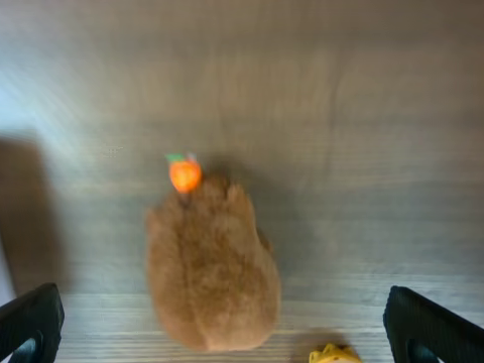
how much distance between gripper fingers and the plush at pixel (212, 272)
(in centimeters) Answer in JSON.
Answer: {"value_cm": 8.8}
